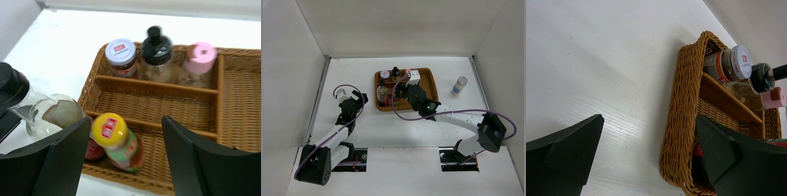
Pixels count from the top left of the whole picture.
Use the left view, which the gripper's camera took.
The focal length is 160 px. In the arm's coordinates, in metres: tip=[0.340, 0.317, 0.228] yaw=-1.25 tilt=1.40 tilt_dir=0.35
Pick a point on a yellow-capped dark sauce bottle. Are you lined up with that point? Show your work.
Yellow-capped dark sauce bottle: at (119, 143)
Spot straight below the gripper: (128, 123)
Error right in the image: about -0.009 m
Error up in the image: about -0.018 m
Image right, in the arm's axes = (cos(yaw), sin(yaw)) = (cos(-1.25), sin(-1.25)) = (0.315, -0.949)
Image up, in the arm's axes = (-sin(yaw), cos(yaw)) = (0.949, 0.315)
Move = error right * image right + error up * image up = -0.009 * (0.315, -0.949) + (-0.018) * (0.949, 0.315) = (-0.020, 0.003) m
Goal = tip + move = (0.340, 0.317) + (-0.020, 0.003) = (0.320, 0.320) m
Distance to move = sqrt((-0.020)^2 + 0.003^2) = 0.02022 m
Lined up (within 0.02 m)? 0.02022 >= 0.02, so no
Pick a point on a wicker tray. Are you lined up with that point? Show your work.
Wicker tray: at (192, 92)
Spot straight below the gripper: (128, 123)
Error right in the image: about 0.101 m
Error up in the image: about 0.111 m
Image right, in the arm's axes = (cos(yaw), sin(yaw)) = (cos(-1.25), sin(-1.25)) = (0.315, -0.949)
Image up, in the arm's axes = (-sin(yaw), cos(yaw)) = (0.949, 0.315)
Move = error right * image right + error up * image up = 0.101 * (0.315, -0.949) + 0.111 * (0.949, 0.315) = (0.137, -0.061) m
Goal = tip + move = (0.340, 0.317) + (0.137, -0.061) = (0.477, 0.256) m
Distance to move = sqrt(0.137^2 + (-0.061)^2) = 0.150 m
Lined up (within 0.02 m)? 0.150 >= 0.02, so no
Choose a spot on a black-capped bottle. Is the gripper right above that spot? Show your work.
Black-capped bottle: at (156, 55)
Spot straight below the gripper: (128, 123)
Error right in the image: about 0.038 m
Error up in the image: about 0.153 m
Image right, in the arm's axes = (cos(yaw), sin(yaw)) = (cos(-1.25), sin(-1.25)) = (0.315, -0.949)
Image up, in the arm's axes = (-sin(yaw), cos(yaw)) = (0.949, 0.315)
Move = error right * image right + error up * image up = 0.038 * (0.315, -0.949) + 0.153 * (0.949, 0.315) = (0.157, 0.012) m
Goal = tip + move = (0.340, 0.317) + (0.157, 0.012) = (0.497, 0.329) m
Distance to move = sqrt(0.157^2 + 0.012^2) = 0.157 m
Lined up (within 0.02 m)? 0.157 >= 0.02, so no
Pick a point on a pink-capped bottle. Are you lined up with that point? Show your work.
Pink-capped bottle: at (199, 63)
Spot straight below the gripper: (128, 123)
Error right in the image: about 0.107 m
Error up in the image: about 0.127 m
Image right, in the arm's axes = (cos(yaw), sin(yaw)) = (cos(-1.25), sin(-1.25)) = (0.315, -0.949)
Image up, in the arm's axes = (-sin(yaw), cos(yaw)) = (0.949, 0.315)
Move = error right * image right + error up * image up = 0.107 * (0.315, -0.949) + 0.127 * (0.949, 0.315) = (0.154, -0.062) m
Goal = tip + move = (0.340, 0.317) + (0.154, -0.062) = (0.494, 0.255) m
Distance to move = sqrt(0.154^2 + (-0.062)^2) = 0.166 m
Lined up (within 0.02 m)? 0.166 >= 0.02, so no
